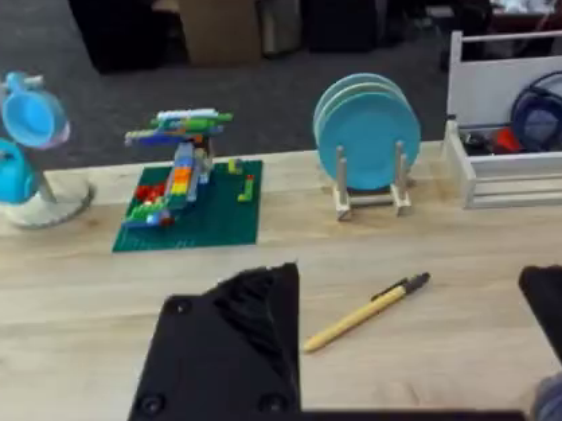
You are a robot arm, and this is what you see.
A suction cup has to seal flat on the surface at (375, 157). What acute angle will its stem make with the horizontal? 10°
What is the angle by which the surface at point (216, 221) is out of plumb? 88°
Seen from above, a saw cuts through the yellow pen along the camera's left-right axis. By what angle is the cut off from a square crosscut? 62°
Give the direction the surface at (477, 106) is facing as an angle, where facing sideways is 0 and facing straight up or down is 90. 15°
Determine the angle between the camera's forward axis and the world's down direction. 51°
